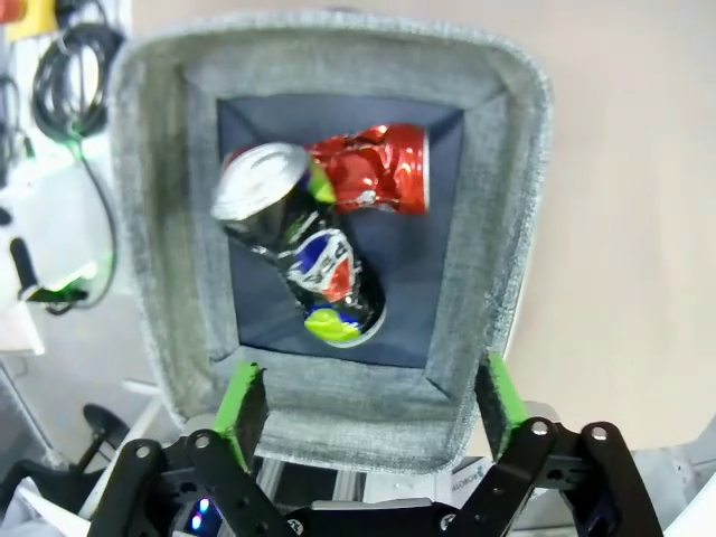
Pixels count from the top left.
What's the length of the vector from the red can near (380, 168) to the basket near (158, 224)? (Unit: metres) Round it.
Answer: 0.15 metres
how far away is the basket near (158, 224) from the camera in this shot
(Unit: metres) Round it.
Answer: 0.24 metres
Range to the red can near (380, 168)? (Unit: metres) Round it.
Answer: 0.25 metres
